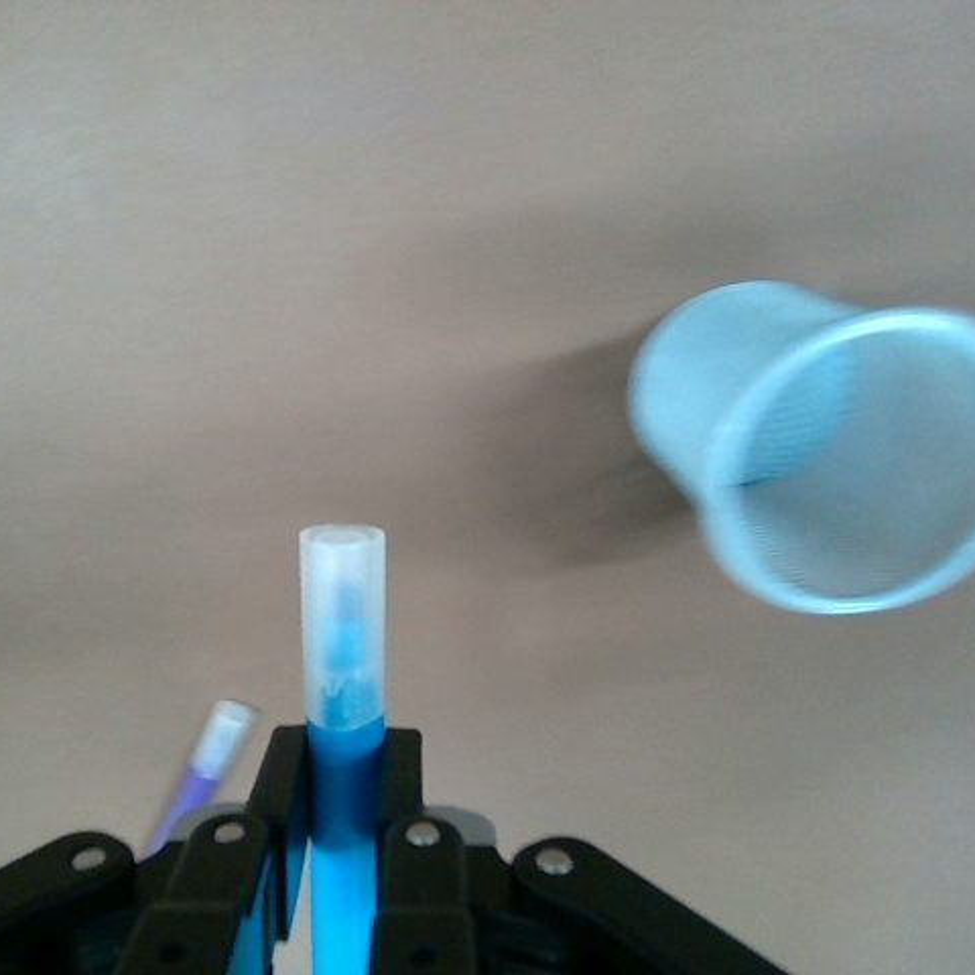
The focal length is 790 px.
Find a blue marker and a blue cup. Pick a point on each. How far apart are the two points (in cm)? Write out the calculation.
Blue marker: pixel (344, 671), depth: about 14.2 cm
Blue cup: pixel (854, 458), depth: about 28.9 cm
Gap in the image plane: about 18.3 cm
Depth gap = 28.9 - 14.2 = 14.7 cm
Distance = sqrt(gap in the image plane^2 + depth gap^2) = sqrt(18.3^2 + 14.7^2) = 23.5 cm
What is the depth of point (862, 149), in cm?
27.7
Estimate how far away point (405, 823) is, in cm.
12.1
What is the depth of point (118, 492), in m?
0.328
